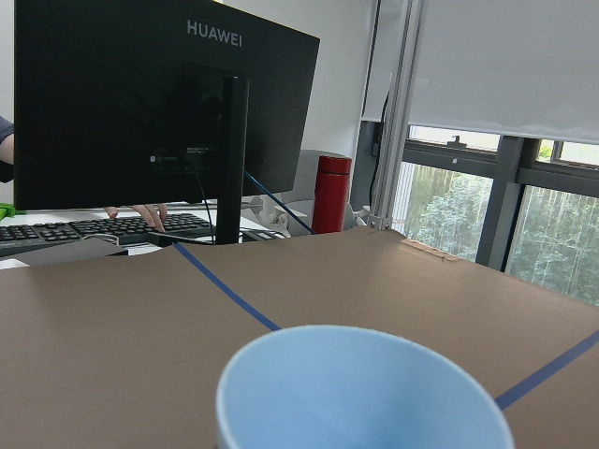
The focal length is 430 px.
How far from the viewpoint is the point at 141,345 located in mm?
342

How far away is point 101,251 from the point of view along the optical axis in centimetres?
62.3

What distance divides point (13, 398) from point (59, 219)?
782 millimetres

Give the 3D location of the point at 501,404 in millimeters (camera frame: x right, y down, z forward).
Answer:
(151, 136, 323)

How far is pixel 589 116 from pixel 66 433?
6.474ft

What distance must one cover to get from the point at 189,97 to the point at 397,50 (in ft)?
1.142

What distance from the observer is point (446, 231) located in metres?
2.297

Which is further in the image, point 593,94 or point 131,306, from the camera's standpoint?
point 593,94

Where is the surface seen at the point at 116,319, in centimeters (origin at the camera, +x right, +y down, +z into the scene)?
(-16.0, 8.4, 37.6)

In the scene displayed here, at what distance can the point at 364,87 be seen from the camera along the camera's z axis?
2.384 m

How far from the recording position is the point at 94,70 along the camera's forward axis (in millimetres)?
551

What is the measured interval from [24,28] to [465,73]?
1906 mm

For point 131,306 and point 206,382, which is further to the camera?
point 131,306

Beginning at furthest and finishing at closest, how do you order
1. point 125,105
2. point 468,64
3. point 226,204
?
point 468,64 → point 226,204 → point 125,105

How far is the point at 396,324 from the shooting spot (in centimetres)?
43.1

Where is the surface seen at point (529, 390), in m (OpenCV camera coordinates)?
(0.184, 0.135, 0.346)

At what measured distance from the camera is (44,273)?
1.473ft

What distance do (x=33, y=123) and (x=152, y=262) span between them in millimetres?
223

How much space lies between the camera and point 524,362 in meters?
0.388

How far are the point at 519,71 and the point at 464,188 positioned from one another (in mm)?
604

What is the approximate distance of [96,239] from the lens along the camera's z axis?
0.672 m

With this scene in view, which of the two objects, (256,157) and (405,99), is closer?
(405,99)

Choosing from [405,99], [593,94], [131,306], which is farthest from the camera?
[593,94]
